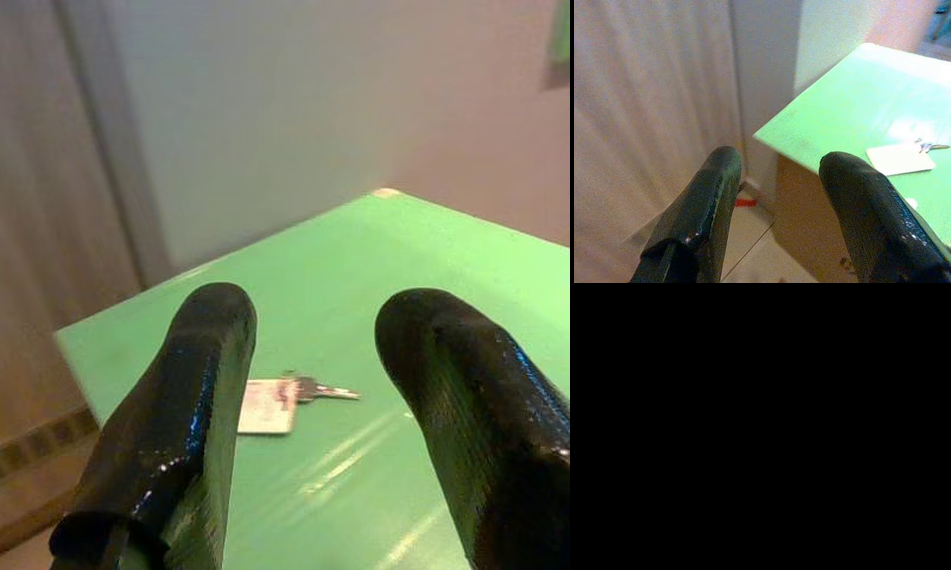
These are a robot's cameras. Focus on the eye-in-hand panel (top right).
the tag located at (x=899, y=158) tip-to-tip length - 3.5 in
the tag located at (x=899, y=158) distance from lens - 13.9 in
